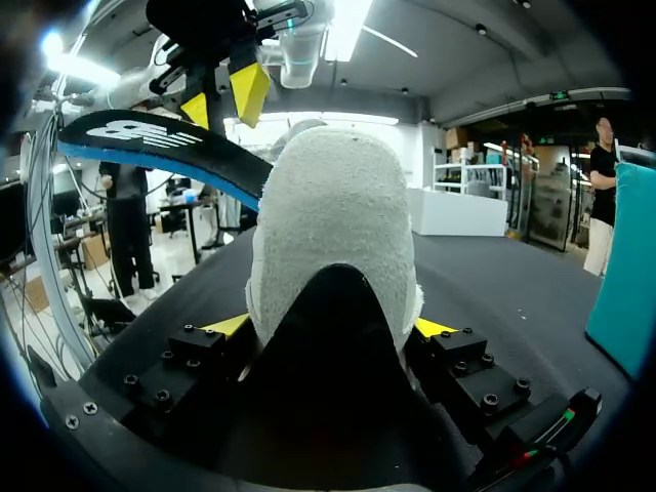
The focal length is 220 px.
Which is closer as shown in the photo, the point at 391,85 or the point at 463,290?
the point at 463,290

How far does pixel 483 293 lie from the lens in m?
0.186

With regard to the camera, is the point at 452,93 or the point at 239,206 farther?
the point at 452,93

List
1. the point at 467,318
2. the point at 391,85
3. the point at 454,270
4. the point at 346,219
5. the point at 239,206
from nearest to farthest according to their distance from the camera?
the point at 346,219, the point at 467,318, the point at 454,270, the point at 239,206, the point at 391,85

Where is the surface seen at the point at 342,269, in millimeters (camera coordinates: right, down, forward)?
(4, 8, 66)

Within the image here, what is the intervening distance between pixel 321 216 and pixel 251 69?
0.108 meters

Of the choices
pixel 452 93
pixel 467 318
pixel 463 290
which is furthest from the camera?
pixel 452 93

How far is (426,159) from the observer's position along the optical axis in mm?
4453

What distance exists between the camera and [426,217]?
0.442 meters

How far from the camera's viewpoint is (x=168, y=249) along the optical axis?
2713 millimetres

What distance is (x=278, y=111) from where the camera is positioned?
4.076 meters

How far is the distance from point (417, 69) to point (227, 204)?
153.36 inches

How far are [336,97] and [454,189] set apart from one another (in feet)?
10.810

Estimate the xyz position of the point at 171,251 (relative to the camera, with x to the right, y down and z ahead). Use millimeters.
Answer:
(-2348, 145, 2613)

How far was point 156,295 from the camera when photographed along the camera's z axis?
144.7cm

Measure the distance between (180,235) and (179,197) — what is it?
251.7 centimetres

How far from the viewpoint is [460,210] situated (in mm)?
440

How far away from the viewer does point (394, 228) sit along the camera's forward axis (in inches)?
2.76

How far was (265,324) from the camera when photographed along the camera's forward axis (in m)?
0.074

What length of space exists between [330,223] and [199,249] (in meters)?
2.089

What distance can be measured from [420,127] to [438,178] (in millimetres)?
1283

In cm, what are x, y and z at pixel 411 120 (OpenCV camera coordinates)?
(189.7, -281.9, 422.7)

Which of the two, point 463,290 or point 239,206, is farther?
point 239,206
